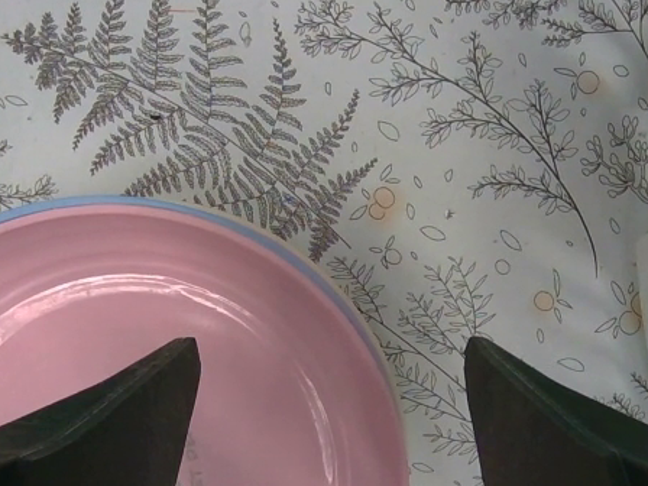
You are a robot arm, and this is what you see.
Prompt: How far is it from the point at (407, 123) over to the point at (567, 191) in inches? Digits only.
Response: 2.8

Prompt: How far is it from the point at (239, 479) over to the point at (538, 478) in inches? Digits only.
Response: 5.5

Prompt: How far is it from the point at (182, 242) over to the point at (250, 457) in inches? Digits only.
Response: 3.3

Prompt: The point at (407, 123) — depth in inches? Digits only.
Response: 9.1

